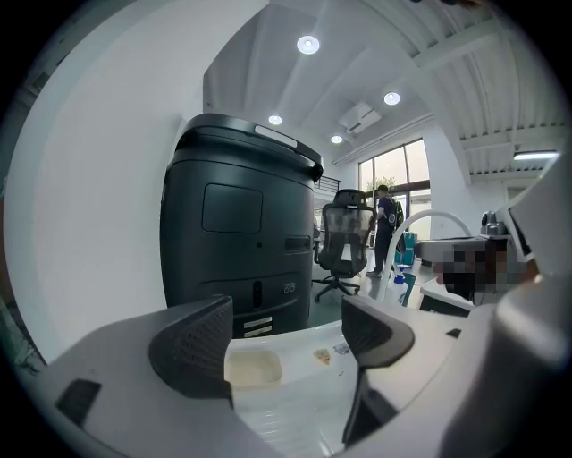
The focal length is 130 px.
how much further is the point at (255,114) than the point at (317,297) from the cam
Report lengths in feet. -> 10.0 feet
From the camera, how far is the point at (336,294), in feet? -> 4.8 feet
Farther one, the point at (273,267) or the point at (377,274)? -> the point at (377,274)
